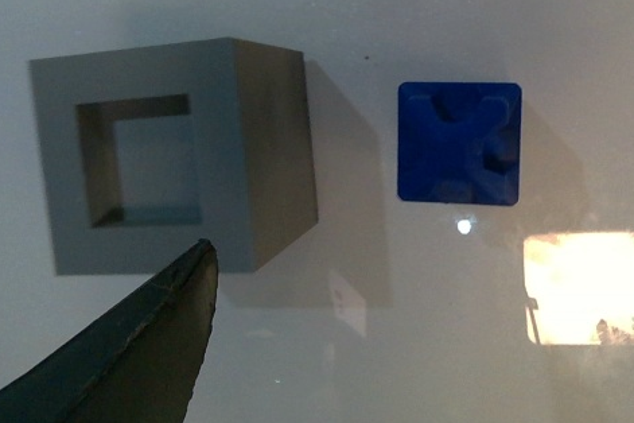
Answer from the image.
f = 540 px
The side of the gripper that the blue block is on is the right.
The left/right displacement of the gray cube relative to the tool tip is 0.10 meters to the left.
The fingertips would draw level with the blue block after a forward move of 0.08 meters.
